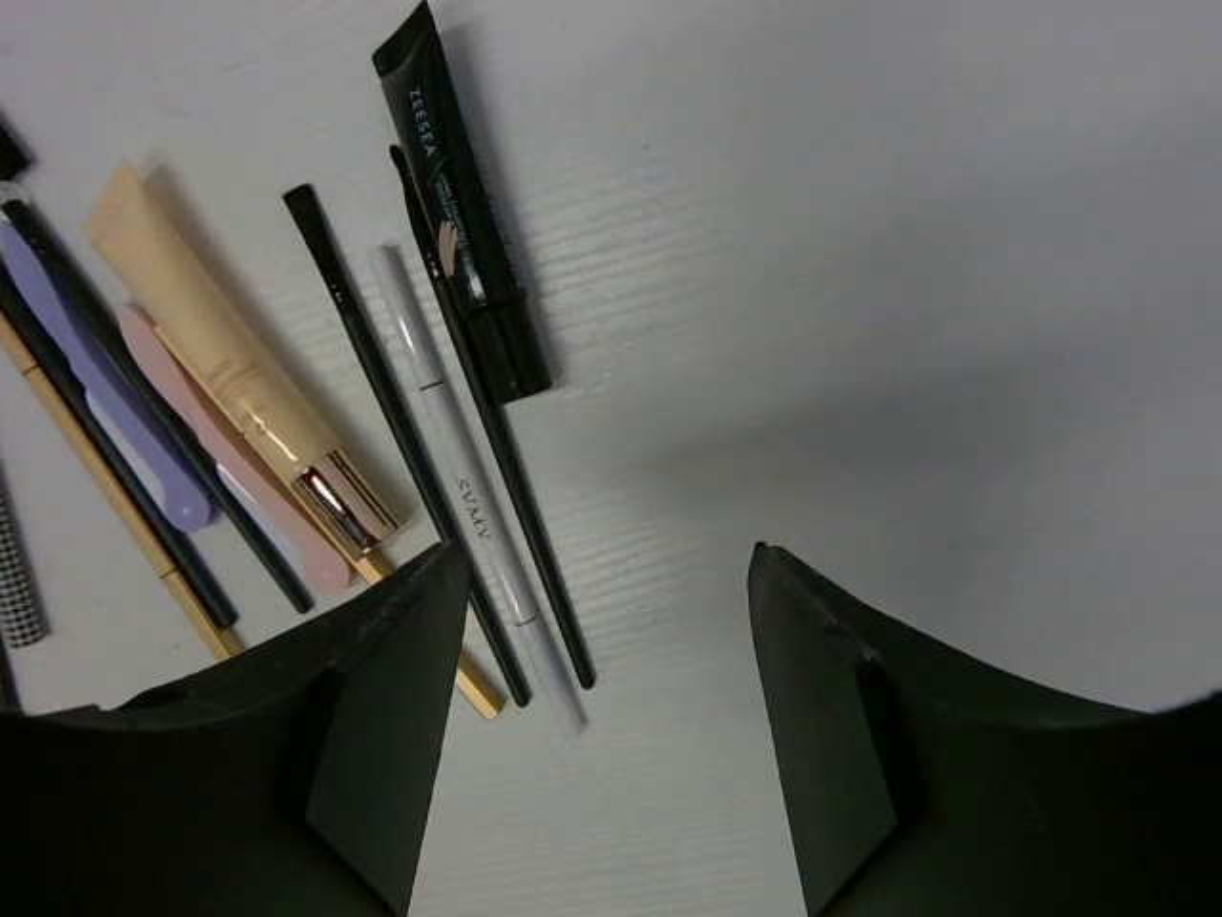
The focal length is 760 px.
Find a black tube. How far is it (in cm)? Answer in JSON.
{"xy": [409, 62], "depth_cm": 17.9}
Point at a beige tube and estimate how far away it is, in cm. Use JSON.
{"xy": [128, 230], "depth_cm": 20.8}
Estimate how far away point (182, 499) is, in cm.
22.6
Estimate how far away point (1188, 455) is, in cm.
18.9
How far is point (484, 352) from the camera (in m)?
0.194
